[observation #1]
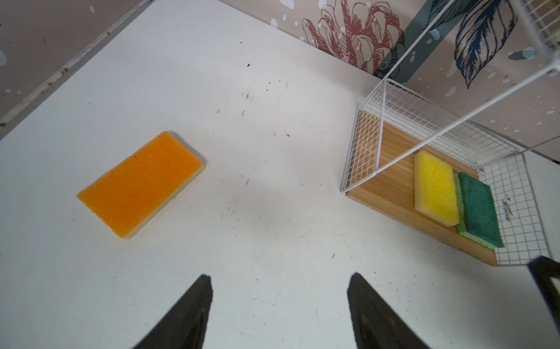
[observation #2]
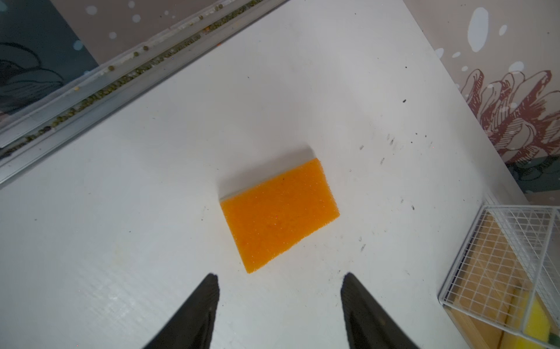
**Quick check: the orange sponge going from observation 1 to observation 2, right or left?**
right

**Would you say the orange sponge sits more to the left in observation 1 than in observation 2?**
yes

